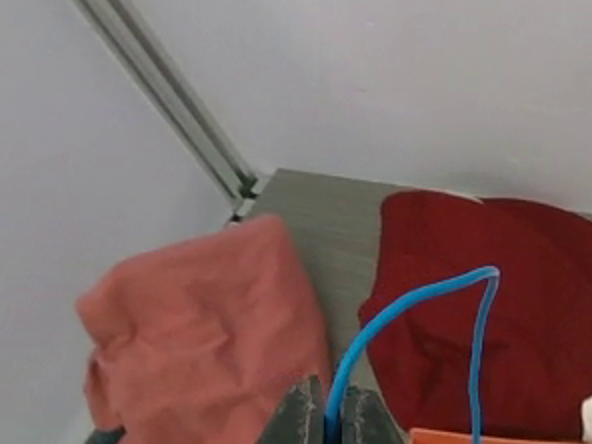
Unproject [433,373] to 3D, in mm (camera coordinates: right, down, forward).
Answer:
(94, 103, 523)

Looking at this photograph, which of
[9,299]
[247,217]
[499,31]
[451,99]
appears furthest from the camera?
[247,217]

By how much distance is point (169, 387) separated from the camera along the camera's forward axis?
0.524m

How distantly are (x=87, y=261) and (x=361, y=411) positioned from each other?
61.9 cm

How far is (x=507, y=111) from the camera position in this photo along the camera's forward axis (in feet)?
1.763

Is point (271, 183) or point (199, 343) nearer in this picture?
point (199, 343)

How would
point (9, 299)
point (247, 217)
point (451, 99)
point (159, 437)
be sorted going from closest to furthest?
point (159, 437)
point (451, 99)
point (9, 299)
point (247, 217)

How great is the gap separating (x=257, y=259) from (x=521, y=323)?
19.8cm

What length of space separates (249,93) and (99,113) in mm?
130

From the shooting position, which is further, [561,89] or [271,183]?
[271,183]

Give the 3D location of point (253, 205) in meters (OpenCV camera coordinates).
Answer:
(-0.042, -0.015, 0.790)

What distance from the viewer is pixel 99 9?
0.671 metres

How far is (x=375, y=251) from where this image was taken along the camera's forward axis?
64.6 cm

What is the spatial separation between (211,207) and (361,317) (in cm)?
27.5

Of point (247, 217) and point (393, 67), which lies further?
point (247, 217)

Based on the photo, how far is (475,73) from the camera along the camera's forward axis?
1.728ft

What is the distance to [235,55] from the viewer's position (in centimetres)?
66.1

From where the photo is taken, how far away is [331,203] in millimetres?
710

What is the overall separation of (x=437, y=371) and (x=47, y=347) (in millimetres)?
355

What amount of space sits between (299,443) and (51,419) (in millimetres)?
653

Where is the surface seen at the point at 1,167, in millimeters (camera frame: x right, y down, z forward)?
(-231, -42, 642)

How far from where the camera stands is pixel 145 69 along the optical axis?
0.710 meters

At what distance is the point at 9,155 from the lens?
2.115 ft
